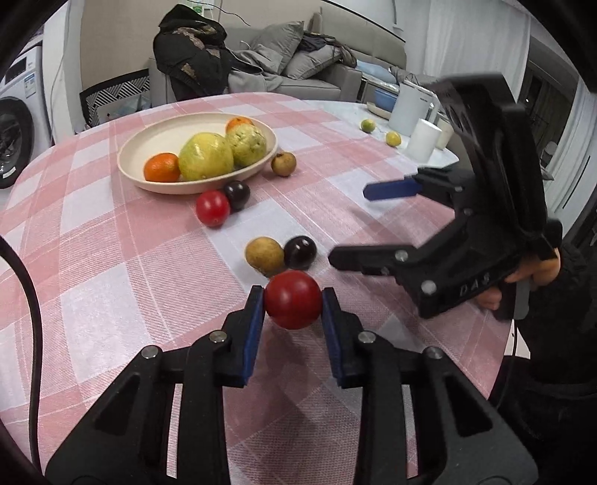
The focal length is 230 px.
true width of the small brown fruit @ (284, 162): 2.7 cm.
less depth (the small brown fruit @ (284, 162) vs the plate @ (166, 135)): The small brown fruit.
